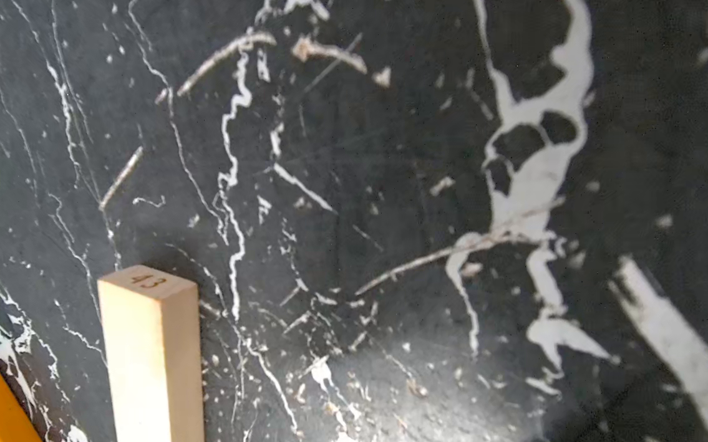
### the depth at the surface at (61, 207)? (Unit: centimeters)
14.3

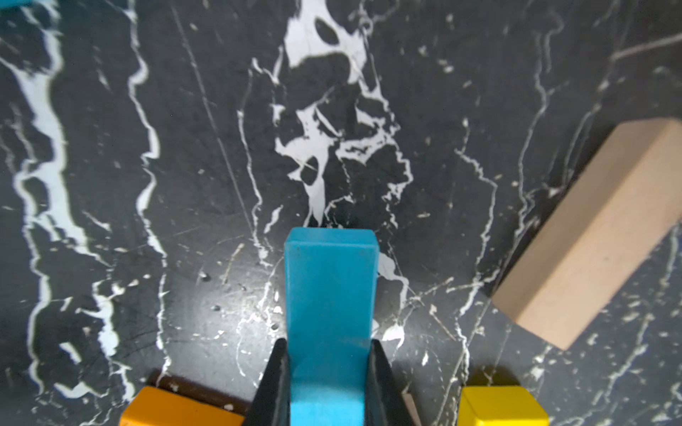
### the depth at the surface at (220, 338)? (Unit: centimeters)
10.7

